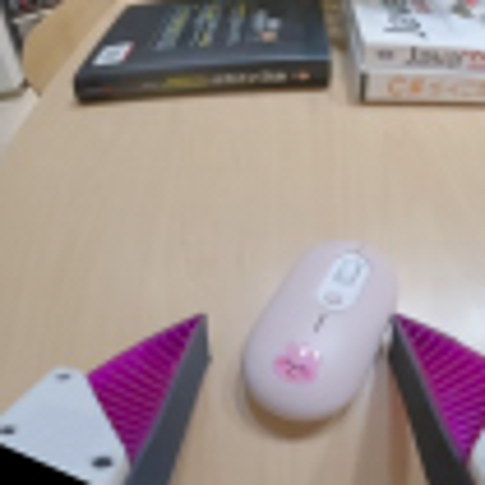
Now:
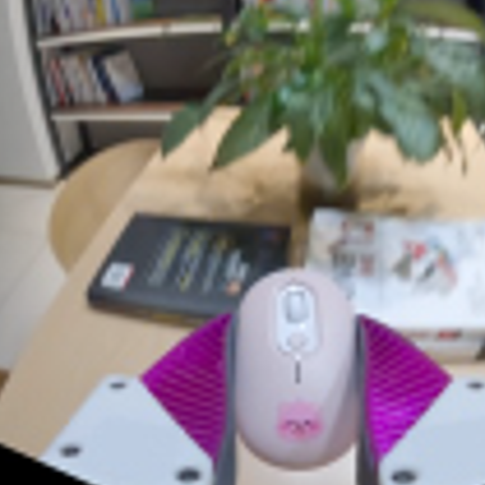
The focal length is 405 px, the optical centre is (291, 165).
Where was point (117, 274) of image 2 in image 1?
[113, 53]
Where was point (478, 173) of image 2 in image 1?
out of view
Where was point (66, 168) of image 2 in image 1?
hidden
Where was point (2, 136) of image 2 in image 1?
out of view
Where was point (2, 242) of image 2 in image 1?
out of view
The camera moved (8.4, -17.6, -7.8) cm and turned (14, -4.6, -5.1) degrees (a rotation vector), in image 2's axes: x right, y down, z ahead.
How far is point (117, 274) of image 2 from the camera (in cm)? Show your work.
Same point in image 1: (113, 53)
Lens distortion: too large to triangulate
Depth by eye ≈ 47.9 cm
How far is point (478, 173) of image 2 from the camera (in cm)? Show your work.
Same point in image 1: out of view, so can't triangulate
Depth by eye ≈ 74.3 cm
